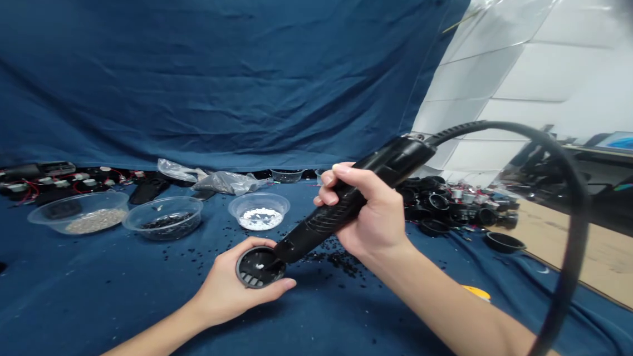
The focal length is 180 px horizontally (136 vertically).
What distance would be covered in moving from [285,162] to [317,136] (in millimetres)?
167

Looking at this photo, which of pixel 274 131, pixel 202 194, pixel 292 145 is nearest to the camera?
pixel 202 194

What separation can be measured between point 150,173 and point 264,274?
0.631 metres

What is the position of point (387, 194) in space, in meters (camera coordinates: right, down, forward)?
(0.051, 0.017, 0.135)

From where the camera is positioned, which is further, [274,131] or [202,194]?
[274,131]

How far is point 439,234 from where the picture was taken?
0.443m

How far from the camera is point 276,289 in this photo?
17.7cm

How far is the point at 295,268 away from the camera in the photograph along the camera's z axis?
30.4cm

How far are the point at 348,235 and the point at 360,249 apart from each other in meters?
0.018

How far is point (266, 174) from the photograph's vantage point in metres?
0.673

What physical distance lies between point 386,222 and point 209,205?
0.479m

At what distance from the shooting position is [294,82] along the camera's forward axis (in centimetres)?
52.4

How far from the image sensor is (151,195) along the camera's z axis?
454 mm

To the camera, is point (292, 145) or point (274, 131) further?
point (292, 145)

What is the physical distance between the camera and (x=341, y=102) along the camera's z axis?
23.11 inches

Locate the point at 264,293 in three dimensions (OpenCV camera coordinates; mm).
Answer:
(-55, 163, 172)

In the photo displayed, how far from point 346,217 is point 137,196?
58.1 cm

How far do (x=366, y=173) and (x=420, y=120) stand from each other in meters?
0.655

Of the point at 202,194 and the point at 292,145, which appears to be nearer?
the point at 202,194

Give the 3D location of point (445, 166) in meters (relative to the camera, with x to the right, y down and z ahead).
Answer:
(0.402, -0.045, 0.618)

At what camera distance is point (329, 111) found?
595mm

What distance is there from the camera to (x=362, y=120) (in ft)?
2.111

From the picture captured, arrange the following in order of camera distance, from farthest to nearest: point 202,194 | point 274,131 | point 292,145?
point 292,145, point 274,131, point 202,194
